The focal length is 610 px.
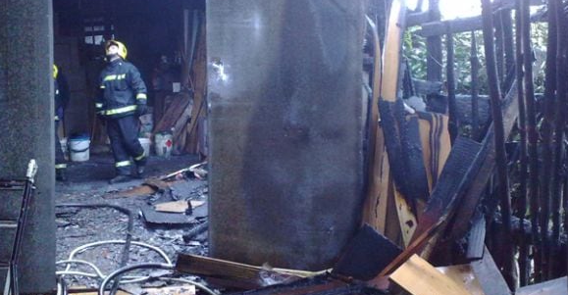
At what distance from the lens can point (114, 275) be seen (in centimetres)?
476

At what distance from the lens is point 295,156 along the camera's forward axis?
16.7 ft

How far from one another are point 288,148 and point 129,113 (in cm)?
457

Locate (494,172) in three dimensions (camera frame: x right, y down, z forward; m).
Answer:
(1.62, 0.19, 4.75)

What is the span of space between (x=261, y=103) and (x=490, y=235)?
2.08m

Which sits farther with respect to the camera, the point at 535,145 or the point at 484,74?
the point at 484,74

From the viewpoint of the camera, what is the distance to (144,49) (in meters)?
12.8

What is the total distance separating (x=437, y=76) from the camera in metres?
6.75

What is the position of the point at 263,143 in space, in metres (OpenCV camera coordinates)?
(-0.17, -0.03, 5.05)

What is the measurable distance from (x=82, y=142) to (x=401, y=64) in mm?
7550

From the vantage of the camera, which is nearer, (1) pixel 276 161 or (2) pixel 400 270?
(2) pixel 400 270

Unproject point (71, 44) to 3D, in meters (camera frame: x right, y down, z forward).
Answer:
(-4.38, -2.12, 12.28)

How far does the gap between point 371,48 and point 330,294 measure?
303 centimetres

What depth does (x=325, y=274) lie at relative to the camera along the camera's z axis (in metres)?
4.94

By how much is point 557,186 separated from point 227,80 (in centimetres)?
255

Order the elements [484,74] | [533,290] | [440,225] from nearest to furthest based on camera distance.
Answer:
[533,290] → [440,225] → [484,74]

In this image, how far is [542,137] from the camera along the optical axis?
4.08m

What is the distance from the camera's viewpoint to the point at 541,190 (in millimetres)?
4089

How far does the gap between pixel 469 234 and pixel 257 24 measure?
2.33m

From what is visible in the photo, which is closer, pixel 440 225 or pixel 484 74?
pixel 440 225

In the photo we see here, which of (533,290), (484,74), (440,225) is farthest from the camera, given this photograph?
(484,74)

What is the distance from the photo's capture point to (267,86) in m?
4.99

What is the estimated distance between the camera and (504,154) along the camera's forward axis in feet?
14.4
